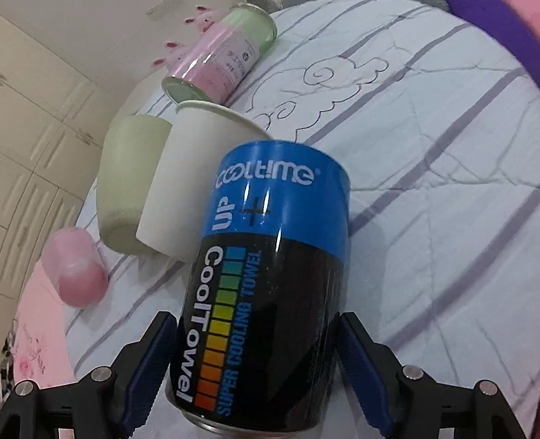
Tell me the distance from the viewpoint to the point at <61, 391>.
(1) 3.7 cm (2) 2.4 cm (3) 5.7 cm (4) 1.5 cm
3
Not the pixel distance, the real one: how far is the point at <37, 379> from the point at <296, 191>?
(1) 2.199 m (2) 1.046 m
2
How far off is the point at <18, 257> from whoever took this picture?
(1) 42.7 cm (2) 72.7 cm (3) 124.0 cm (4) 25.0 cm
3
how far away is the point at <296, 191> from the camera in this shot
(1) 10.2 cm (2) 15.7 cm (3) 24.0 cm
1
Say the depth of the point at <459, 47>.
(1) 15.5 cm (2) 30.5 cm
1
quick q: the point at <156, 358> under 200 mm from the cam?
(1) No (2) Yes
2
